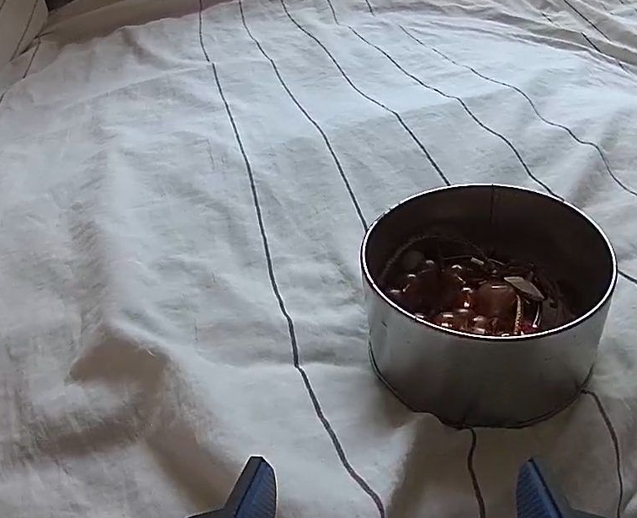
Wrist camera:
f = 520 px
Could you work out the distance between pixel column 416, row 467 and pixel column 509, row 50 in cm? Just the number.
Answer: 49.4
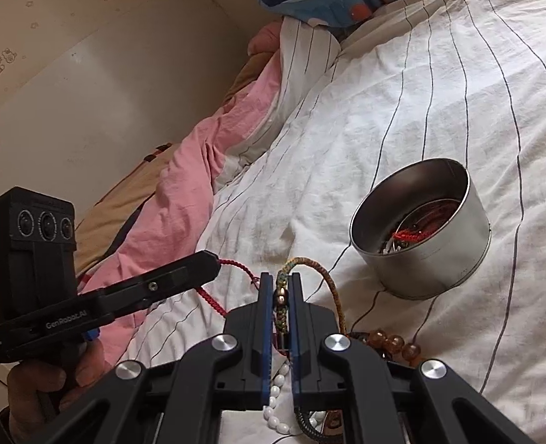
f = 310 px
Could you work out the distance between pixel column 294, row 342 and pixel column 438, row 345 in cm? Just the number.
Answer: 12.0
